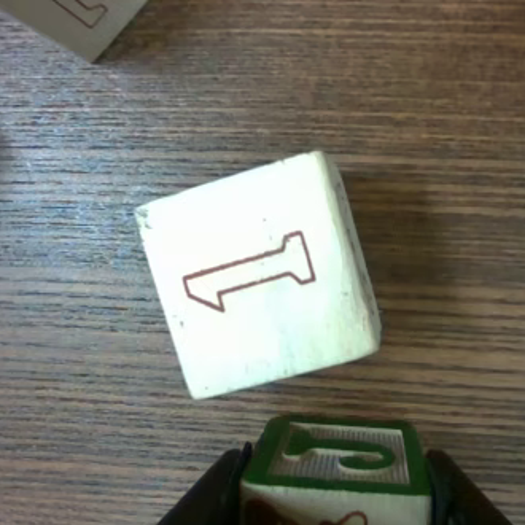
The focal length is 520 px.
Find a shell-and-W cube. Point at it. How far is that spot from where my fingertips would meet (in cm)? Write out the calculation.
Where the fingertips would meet: pixel (334, 474), depth: about 9.5 cm
Shell-and-W cube: pixel (334, 482), depth: about 7.9 cm
Ahead = object depth - fingertip depth = 7.9 - 9.5 = -1.6 cm
Right of the fingertips: about 0.0 cm
Down from the fingertips: about -0.4 cm
Straight-line distance = sqrt(ahead^2 + right^2 + down^2) = sqrt((-1.6)^2 + 0.0^2 + (-0.4)^2) = 1.6 cm
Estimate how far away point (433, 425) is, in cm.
10.5
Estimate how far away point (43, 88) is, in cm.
10.5
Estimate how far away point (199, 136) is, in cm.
10.3
